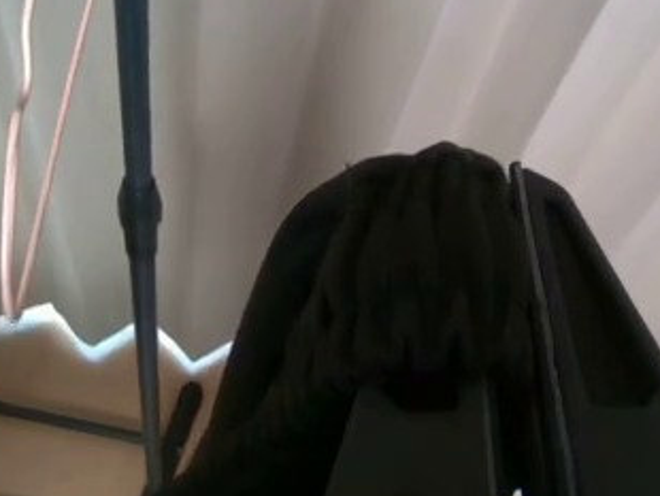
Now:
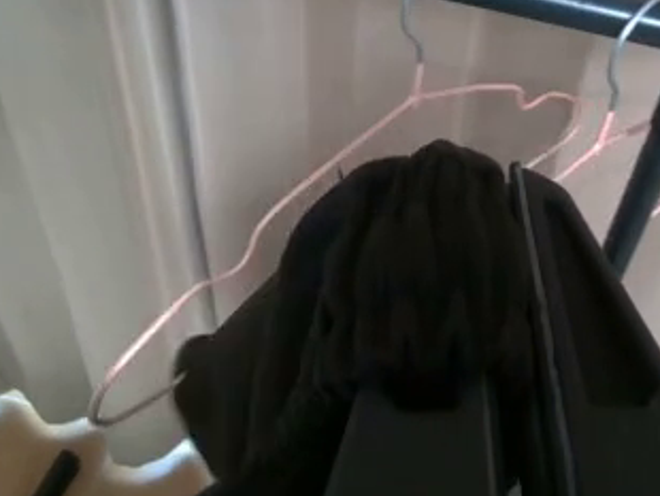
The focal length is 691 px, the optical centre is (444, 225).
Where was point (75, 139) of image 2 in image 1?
out of view
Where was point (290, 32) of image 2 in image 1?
out of view
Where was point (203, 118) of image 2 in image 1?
out of view
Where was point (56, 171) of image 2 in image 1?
out of view
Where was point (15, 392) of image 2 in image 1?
out of view
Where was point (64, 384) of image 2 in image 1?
out of view
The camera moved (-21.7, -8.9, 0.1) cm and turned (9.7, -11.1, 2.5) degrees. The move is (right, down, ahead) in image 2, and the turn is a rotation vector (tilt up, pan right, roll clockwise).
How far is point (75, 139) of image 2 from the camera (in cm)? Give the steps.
Same point in image 1: out of view, so can't triangulate
Estimated depth ≈ 83.2 cm
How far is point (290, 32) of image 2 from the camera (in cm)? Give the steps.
Same point in image 1: out of view, so can't triangulate
Estimated depth ≈ 68.8 cm
